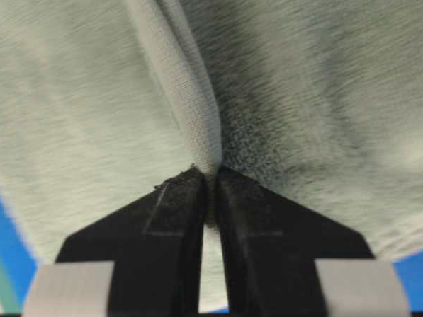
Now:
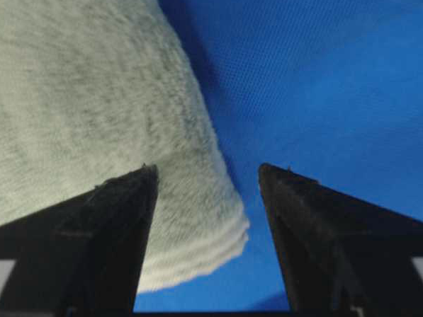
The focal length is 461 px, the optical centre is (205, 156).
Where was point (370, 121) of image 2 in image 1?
out of view
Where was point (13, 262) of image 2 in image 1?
on the gripper
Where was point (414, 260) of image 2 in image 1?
on the gripper
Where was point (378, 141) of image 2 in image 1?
out of view
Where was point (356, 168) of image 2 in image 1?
out of view
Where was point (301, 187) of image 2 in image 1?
on the gripper
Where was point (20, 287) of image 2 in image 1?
on the gripper
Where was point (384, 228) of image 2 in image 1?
on the gripper
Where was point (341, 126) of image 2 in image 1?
out of view
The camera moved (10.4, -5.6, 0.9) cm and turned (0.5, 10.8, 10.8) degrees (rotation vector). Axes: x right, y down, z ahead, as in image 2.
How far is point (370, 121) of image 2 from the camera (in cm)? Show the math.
Same point in image 1: out of view, so can't triangulate
Depth ≈ 20.9 cm
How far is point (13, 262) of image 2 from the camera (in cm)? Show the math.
Same point in image 1: it moves with the camera, so can't triangulate
Depth ≈ 7.8 cm
